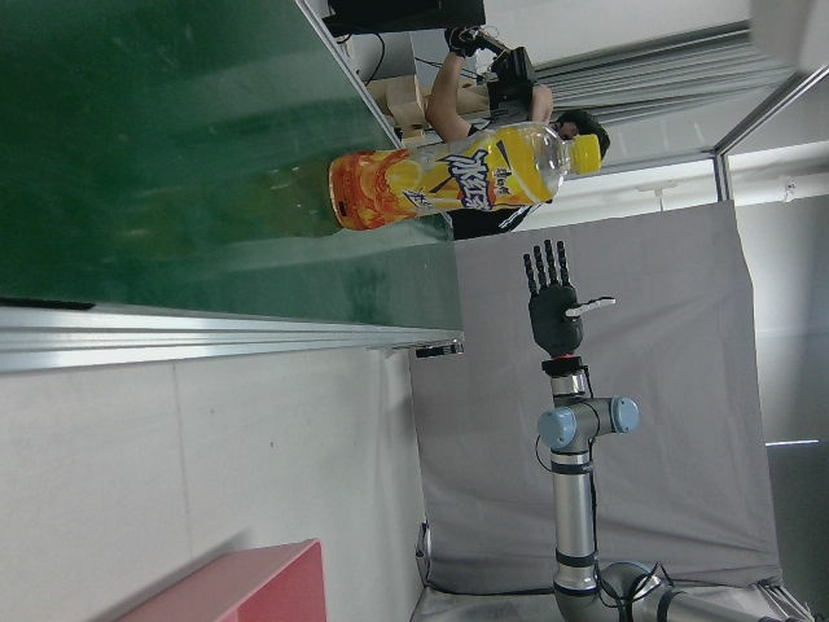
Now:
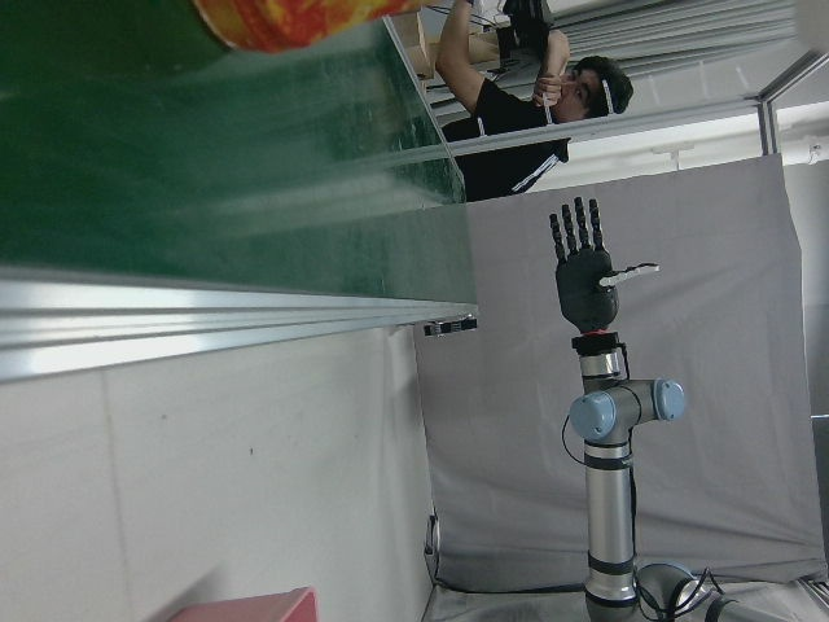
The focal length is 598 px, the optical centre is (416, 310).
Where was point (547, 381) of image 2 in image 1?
[527, 401]
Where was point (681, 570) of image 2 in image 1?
[641, 568]
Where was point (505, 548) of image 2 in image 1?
[490, 554]
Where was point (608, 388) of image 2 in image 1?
[571, 404]
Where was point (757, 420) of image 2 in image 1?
[716, 437]
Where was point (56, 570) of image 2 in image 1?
[147, 509]
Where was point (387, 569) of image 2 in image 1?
[381, 562]
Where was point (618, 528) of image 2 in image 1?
[581, 525]
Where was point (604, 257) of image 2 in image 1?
[570, 291]
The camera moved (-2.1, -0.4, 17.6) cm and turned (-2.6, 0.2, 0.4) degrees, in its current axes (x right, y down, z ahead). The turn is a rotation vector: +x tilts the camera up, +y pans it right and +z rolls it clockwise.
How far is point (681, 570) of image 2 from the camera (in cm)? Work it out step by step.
In image 1: (641, 568)
Lens distortion: small
Without the rotation = (641, 568) rotated by (2.6, -0.2, -0.4) degrees = (636, 535)
Parallax in x = 636 - 681 = -45 px
Pixels from centre = 636 - 416 = 220 px
Depth = (focal length * move right - pixels from centre * move ahead) / parallax = (598 * (-2.1) - 220 * 17.6) / (-45) = (-1255.8 - 3872) / (-45) = -5127.8 / (-45) = 114.0 cm
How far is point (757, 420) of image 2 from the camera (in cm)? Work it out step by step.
In image 1: (716, 437)
Lens distortion: small
Without the rotation = (716, 437) rotated by (2.6, -0.2, -0.4) degrees = (712, 407)
Parallax in x = 712 - 757 = -45 px
Pixels from centre = 712 - 416 = 296 px
Depth = (focal length * move right - pixels from centre * move ahead) / parallax = (598 * (-2.1) - 296 * 17.6) / (-45) = (-1255.8 - 5209.6) / (-45) = -6465.4 / (-45) = 143.7 cm
